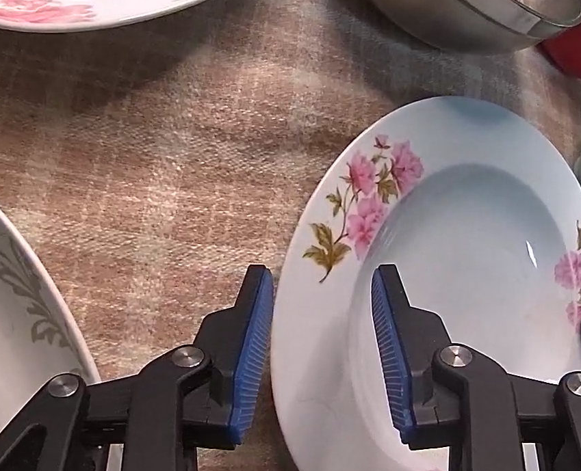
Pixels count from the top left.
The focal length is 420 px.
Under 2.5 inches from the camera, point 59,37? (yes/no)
no
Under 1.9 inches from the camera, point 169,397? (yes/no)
no
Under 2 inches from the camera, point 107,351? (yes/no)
no
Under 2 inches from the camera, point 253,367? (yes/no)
no
